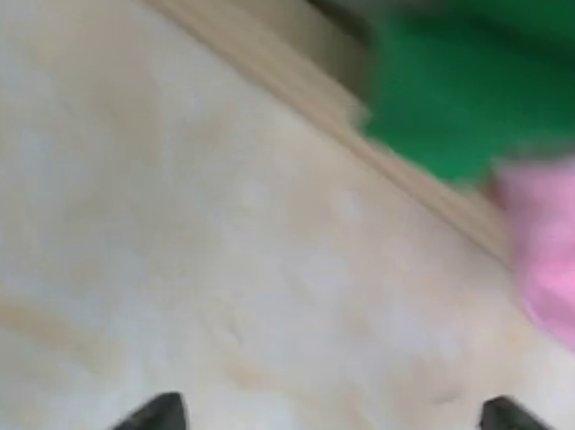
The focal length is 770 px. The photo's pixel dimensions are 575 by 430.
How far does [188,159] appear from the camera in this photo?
297 mm

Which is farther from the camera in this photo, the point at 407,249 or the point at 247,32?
the point at 407,249

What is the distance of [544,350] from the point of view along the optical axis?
0.379 m

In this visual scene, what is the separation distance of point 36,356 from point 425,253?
0.172m

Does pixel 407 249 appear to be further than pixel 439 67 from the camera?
Yes

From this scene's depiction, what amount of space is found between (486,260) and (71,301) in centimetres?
19.2

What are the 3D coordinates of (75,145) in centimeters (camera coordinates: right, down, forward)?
(-7.5, -2.4, 27.9)

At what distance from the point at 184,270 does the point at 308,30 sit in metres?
0.100

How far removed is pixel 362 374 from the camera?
1.085 ft

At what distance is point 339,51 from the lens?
0.270 metres

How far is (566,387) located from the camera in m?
0.386

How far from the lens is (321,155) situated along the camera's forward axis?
0.321 meters

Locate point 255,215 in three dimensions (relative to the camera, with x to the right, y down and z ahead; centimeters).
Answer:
(-1.3, 0.1, 30.9)

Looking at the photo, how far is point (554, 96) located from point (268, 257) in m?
0.170

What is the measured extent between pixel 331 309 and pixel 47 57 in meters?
0.146

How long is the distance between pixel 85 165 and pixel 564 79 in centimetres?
17.8

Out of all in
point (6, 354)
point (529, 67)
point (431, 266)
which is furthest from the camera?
point (431, 266)

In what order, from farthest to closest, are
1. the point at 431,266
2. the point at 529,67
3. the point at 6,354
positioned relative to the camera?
the point at 431,266 > the point at 6,354 > the point at 529,67

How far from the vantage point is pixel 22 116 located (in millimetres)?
271

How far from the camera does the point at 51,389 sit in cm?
27.4

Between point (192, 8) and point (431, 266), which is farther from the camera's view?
point (431, 266)

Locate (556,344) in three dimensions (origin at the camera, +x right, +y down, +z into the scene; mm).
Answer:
(139, 67, 382)

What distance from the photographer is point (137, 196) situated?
28.8cm
